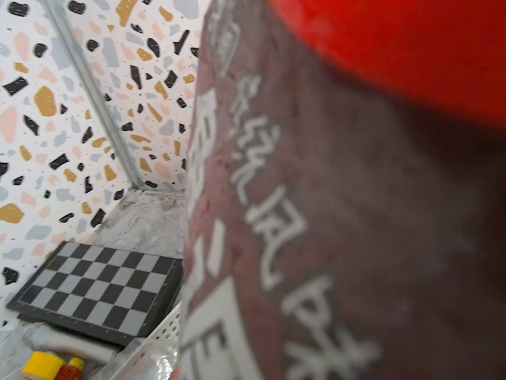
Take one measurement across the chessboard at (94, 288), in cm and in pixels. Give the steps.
Actual size ≈ 19.4 cm
Opposite edges: (86, 335), (102, 247)
Apparent size = √((102 − 86)² + (335 − 247)²) = 89 px
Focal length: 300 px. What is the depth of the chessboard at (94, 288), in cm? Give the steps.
Distance = focal length × actual size / apparent size = 300 × 19.4 / 89 = 65.4 cm
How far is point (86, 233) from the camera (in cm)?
83.5
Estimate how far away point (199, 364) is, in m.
0.07
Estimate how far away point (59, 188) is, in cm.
75.7
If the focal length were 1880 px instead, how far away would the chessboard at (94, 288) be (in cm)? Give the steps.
Distance = focal length × actual size / apparent size = 1880 × 19.4 / 89 = 409.8 cm
